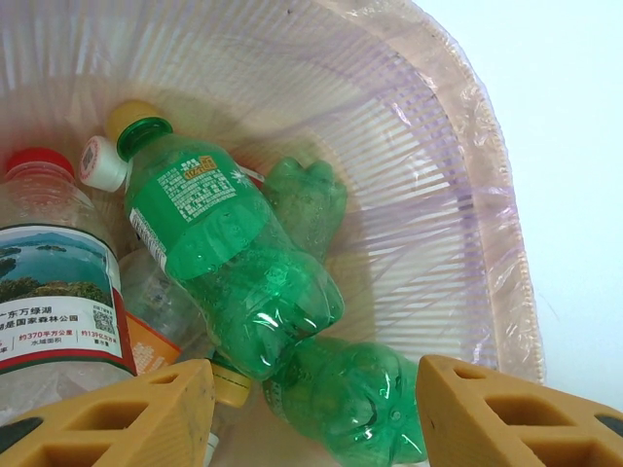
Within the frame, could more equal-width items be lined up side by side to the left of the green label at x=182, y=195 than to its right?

No

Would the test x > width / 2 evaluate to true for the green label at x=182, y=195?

No

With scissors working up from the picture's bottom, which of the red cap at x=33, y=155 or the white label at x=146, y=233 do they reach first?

The white label

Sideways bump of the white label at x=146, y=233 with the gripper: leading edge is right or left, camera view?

Left

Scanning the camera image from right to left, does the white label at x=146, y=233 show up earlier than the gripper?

No

